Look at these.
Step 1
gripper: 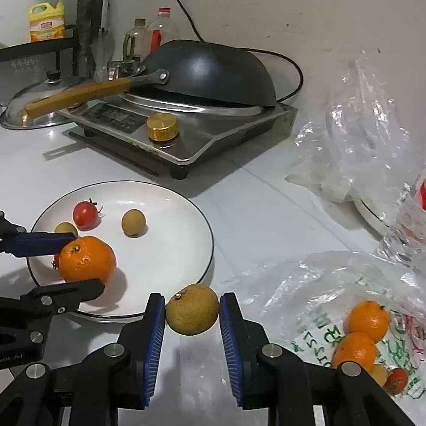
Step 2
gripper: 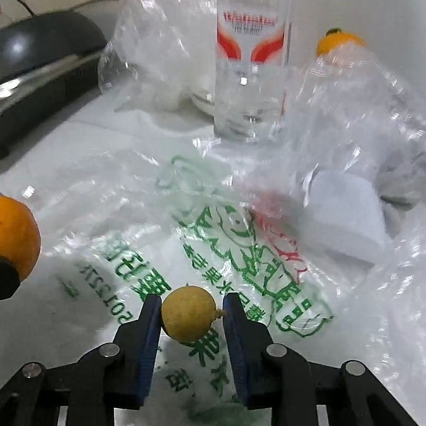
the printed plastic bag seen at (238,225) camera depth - 7 in
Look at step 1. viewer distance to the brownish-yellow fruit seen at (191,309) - 4 in
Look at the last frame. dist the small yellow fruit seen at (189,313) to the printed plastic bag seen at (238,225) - 3 in
